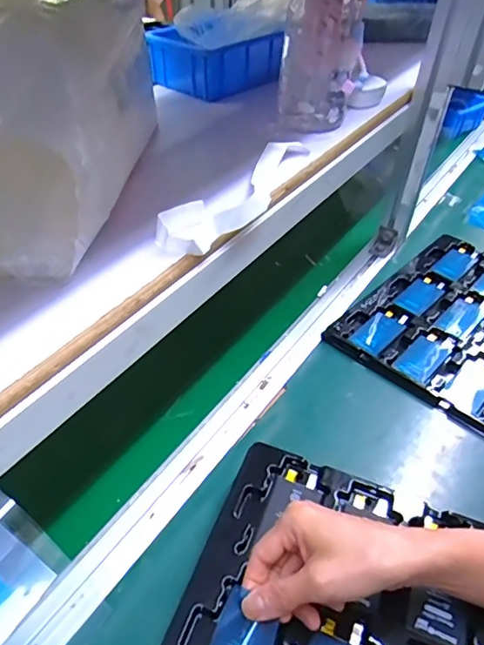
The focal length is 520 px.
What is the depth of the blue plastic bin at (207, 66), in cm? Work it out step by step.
Edge pixels: (149, 59), (280, 66)
Physical span ≈ 17.9 cm
Apparent span = √((280 - 149)² + (66 - 59)²) = 131 px
Depth = focal length × physical span / apparent span = 520 × 17.9 / 131 = 71.1 cm
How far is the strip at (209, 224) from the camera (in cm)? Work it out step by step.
Edge pixels: (158, 247), (309, 150)
Physical span ≈ 16.3 cm
Apparent span = √((309 - 158)² + (247 - 150)²) = 179 px
Depth = focal length × physical span / apparent span = 520 × 16.3 / 179 = 47.4 cm
